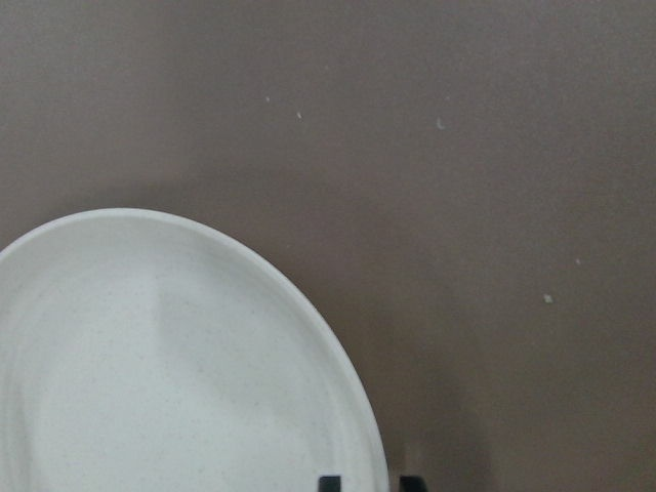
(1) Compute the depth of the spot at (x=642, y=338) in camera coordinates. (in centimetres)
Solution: Around 15.1 centimetres.
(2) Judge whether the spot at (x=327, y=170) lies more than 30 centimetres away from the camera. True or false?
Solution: False.
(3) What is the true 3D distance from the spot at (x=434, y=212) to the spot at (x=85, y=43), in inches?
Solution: Around 6.7 inches.
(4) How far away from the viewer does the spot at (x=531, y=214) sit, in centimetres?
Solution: Around 15.9 centimetres.
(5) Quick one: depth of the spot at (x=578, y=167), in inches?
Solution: Around 6.1 inches.
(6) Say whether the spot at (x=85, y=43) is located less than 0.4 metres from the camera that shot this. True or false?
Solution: True.
